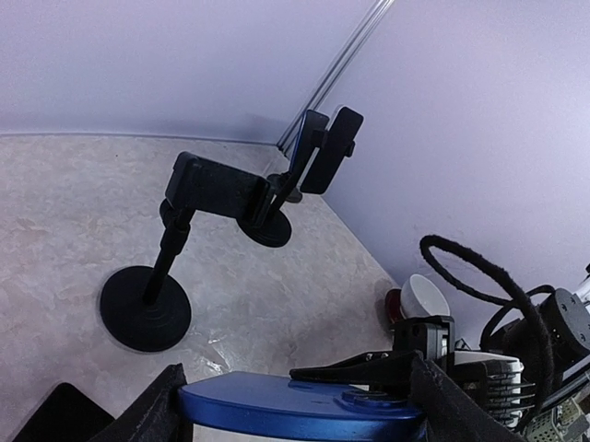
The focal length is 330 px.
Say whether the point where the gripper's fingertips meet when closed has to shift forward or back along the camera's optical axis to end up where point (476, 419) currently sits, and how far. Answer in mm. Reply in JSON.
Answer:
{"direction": "back", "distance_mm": 37}

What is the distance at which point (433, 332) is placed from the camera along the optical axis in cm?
18.4

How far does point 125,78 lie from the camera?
1.639ft

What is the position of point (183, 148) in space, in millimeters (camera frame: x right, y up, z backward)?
(-233, 151, -639)

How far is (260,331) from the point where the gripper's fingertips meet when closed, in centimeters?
35.1

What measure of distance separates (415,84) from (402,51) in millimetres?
99

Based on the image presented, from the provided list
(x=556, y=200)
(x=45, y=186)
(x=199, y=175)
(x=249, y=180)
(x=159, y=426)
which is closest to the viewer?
(x=159, y=426)

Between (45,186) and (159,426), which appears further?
(45,186)

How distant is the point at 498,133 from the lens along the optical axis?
1.987 feet

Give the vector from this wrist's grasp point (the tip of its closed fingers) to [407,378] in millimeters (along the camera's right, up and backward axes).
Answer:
(63, -41, -73)

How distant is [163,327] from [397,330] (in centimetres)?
25.3

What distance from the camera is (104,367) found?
27.2cm

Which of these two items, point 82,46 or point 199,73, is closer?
point 82,46

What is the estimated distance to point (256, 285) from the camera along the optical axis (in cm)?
48.6

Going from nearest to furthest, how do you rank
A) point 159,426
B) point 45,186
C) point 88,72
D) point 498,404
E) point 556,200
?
point 159,426, point 498,404, point 45,186, point 88,72, point 556,200

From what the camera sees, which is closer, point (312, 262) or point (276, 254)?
point (276, 254)

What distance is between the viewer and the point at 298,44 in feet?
2.274

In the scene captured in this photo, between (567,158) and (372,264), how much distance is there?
50.9 centimetres

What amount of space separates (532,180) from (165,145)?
0.777 metres

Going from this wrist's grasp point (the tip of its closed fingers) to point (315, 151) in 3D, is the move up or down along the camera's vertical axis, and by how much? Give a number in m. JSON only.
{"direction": "up", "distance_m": 0.158}

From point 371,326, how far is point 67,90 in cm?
68.9

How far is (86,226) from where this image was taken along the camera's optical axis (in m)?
0.378

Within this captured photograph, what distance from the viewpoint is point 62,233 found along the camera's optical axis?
13.61 inches

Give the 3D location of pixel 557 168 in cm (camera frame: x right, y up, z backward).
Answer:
(55.5, 11.2, -53.0)

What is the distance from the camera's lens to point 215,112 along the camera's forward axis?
0.709 meters

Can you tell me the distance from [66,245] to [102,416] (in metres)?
0.217

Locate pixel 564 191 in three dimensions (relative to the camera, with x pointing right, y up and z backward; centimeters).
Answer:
(56.9, 6.5, -52.4)
